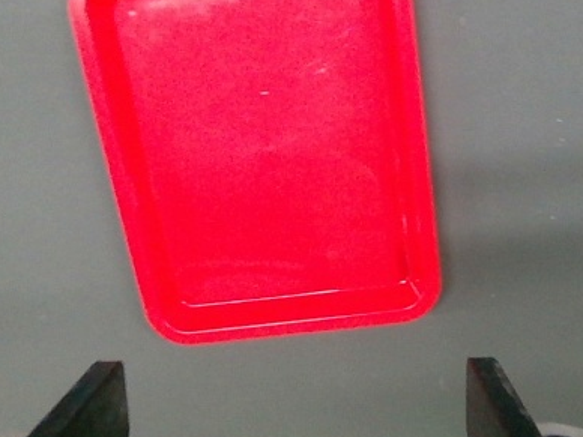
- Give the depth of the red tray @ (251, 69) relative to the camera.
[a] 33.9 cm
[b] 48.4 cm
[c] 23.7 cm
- b
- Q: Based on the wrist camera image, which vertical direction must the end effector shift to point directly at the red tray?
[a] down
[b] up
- b
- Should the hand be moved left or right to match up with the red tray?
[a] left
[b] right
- a
